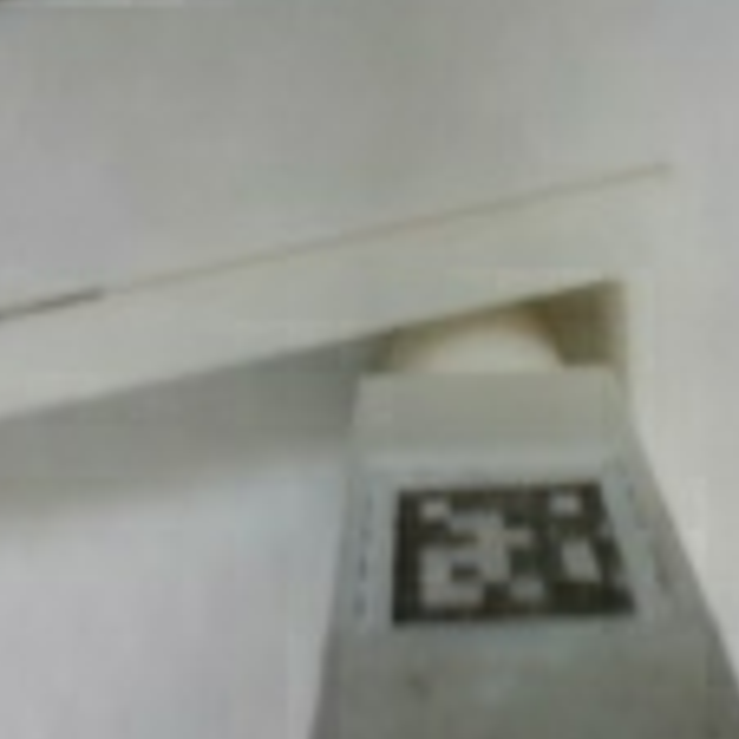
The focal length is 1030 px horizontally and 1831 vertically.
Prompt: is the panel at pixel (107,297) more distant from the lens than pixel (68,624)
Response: no

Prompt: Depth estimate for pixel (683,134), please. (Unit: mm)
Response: 120 mm

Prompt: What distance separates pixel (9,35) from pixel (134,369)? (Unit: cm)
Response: 2.6 cm

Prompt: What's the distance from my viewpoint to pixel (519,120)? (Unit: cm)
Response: 12.1 cm

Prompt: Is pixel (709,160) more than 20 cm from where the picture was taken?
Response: no

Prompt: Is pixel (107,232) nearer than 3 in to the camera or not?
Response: no

